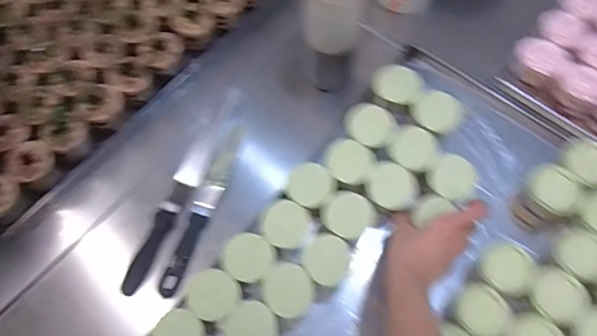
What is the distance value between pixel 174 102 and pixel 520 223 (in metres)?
0.511

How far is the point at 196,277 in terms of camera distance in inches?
21.64

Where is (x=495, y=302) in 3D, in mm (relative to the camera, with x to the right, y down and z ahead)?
(218, 150, 540)

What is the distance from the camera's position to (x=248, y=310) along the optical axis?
1.762 ft

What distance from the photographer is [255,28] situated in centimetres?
75.2

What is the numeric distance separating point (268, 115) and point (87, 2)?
1.101ft

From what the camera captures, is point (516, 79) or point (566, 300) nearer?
point (566, 300)

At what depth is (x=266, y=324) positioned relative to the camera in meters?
0.531

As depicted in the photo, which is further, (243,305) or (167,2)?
(167,2)

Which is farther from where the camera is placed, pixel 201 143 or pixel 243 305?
pixel 201 143

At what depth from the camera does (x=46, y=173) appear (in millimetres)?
620

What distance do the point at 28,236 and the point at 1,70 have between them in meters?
0.248

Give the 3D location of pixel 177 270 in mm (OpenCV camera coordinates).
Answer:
(-158, 133, 613)

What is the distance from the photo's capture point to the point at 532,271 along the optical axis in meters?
0.550

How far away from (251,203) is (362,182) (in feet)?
0.516

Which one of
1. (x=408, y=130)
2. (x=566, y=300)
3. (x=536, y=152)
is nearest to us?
(x=566, y=300)

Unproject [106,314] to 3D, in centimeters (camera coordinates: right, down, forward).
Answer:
(-24.4, 18.6, 59.6)

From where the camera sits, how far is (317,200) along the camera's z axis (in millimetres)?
584

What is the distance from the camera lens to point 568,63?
650mm

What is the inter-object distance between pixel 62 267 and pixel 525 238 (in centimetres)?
60.0

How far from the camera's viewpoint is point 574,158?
597mm

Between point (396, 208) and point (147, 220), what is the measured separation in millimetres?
326

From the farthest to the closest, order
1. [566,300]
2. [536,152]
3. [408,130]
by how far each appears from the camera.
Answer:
1. [536,152]
2. [408,130]
3. [566,300]
